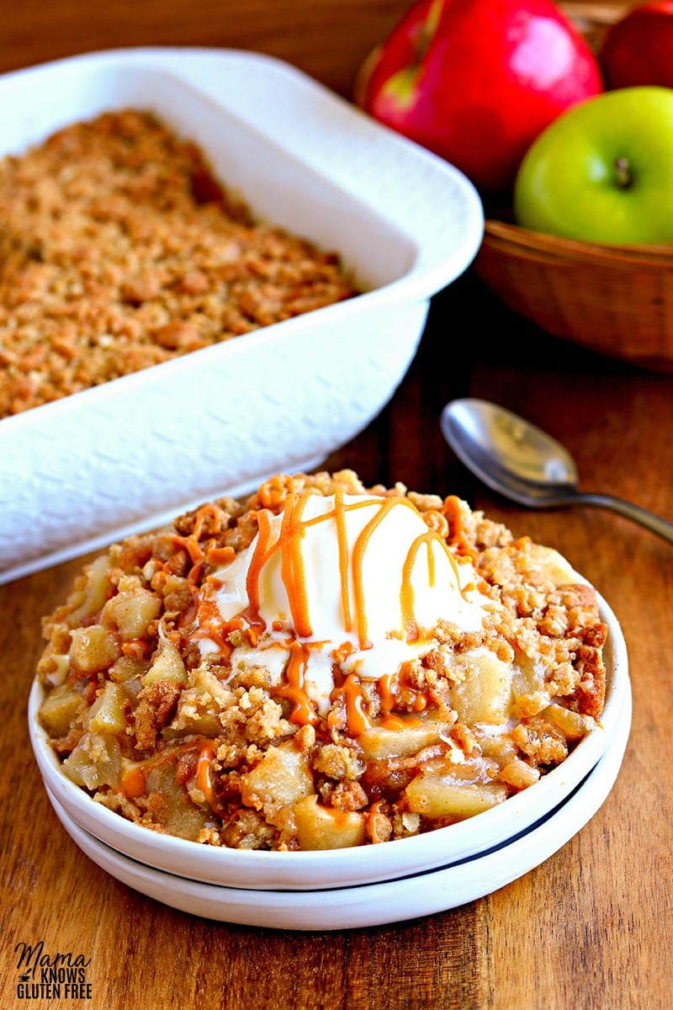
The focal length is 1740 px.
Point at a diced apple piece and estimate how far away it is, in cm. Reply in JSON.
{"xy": [452, 796], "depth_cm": 44.8}
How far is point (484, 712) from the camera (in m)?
0.464
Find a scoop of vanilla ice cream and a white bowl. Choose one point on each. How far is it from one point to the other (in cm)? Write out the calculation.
Scoop of vanilla ice cream: at (344, 587), depth ≈ 46.8 cm
White bowl: at (359, 857), depth ≈ 43.8 cm
Gap in the image plane ≈ 6.6 cm
Depth gap = 46.8 − 43.8 = 3.0 cm
Distance = √(gap in the image plane² + depth gap²) = √(6.6² + 3.0²) = 7.2 cm
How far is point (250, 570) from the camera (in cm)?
47.9
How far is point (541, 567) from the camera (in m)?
0.511
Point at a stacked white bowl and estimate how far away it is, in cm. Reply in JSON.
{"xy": [359, 867], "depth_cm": 43.9}
